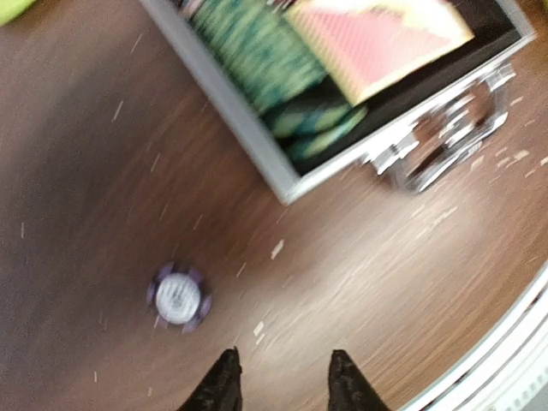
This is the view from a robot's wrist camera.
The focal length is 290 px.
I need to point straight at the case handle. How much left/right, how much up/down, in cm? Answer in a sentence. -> Pointing the fingers straight at the case handle calls for a shift of 9.8 cm right and 6.1 cm up.
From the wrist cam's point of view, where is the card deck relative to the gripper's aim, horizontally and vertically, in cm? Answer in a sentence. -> For a straight-on approach to the card deck, shift the end effector 4.9 cm right and 11.9 cm up.
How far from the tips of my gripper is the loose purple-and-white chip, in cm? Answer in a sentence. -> The distance from the fingertips to the loose purple-and-white chip is 9.4 cm.
